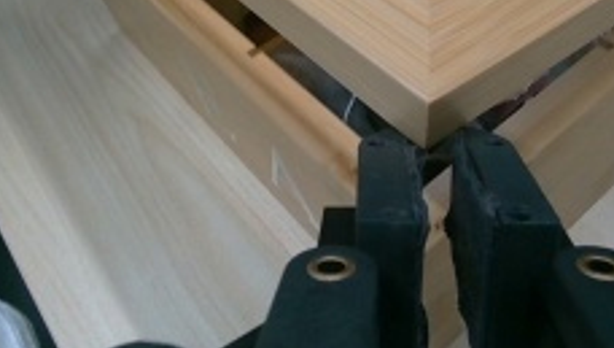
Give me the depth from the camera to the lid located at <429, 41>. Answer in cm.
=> 8.7 cm
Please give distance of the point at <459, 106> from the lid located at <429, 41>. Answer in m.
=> 0.011 m
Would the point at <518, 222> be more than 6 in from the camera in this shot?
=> no
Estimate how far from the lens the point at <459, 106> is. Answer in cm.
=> 8.6 cm
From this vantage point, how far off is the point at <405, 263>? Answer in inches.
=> 2.8 in
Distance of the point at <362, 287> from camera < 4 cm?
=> no
